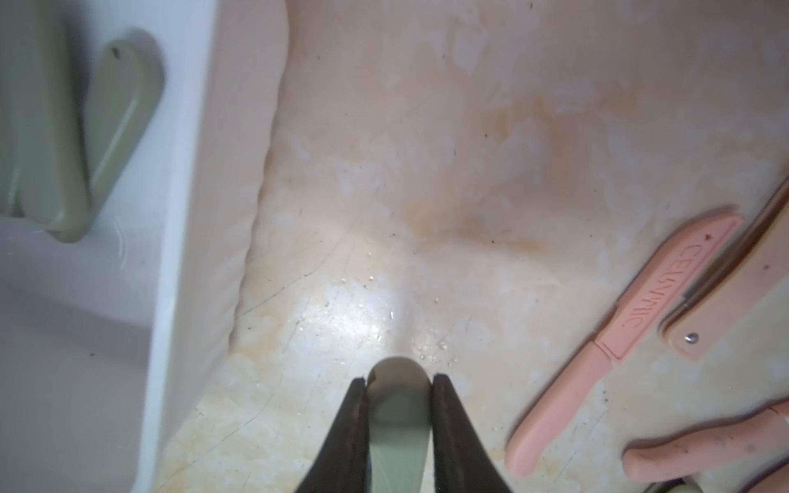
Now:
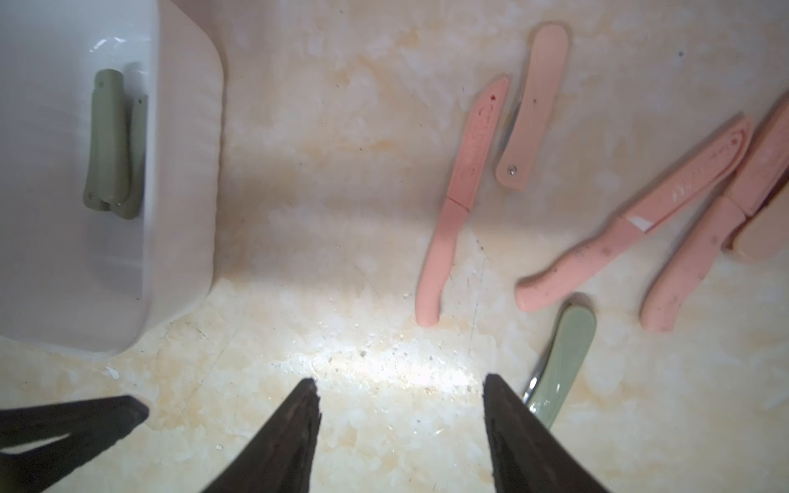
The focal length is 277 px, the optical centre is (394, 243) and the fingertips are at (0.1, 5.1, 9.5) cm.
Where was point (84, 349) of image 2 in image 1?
out of view
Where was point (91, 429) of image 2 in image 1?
out of view
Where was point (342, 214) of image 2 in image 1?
[440, 319]
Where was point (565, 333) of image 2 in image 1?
out of view
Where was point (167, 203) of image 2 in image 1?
[185, 330]
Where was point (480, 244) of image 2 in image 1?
[606, 396]
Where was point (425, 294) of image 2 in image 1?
[527, 443]
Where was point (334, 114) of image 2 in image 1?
[467, 179]
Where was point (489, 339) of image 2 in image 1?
[574, 485]
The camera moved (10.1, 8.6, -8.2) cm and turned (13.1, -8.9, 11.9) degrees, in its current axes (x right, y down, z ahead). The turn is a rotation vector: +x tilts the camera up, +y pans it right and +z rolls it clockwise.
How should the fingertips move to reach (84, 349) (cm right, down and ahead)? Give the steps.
Same point in image 1: out of view, so can't triangulate
Estimated depth: about 19.4 cm
Right of the camera: about -21.9 cm
Down from the camera: about 7.0 cm
From the fingertips = (right, down, depth) - fingertips = (-21.9, 7.0, 19.4) - (0.1, 5.1, 9.5) = (-22.0, 1.9, 9.9) cm
Between the fingers? no
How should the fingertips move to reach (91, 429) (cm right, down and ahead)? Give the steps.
Same point in image 1: out of view, so can't triangulate
Estimated depth: about 11.2 cm
Right of the camera: about -12.3 cm
Down from the camera: about 7.0 cm
From the fingertips = (right, down, depth) - fingertips = (-12.3, 7.0, 11.2) - (0.1, 5.1, 9.5) = (-12.4, 1.9, 1.7) cm
Between the fingers? no
